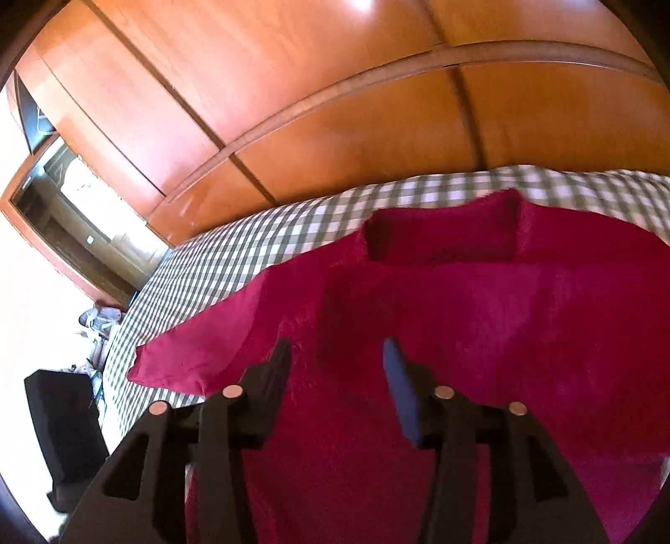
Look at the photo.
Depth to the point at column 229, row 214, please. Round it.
Around 54 cm
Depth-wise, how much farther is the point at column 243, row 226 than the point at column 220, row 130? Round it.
Around 10 cm
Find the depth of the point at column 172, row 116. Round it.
Around 34 cm
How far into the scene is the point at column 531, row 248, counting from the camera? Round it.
Around 15 cm
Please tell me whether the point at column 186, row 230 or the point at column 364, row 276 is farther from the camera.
The point at column 186, row 230
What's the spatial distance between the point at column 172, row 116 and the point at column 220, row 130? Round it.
Around 12 cm
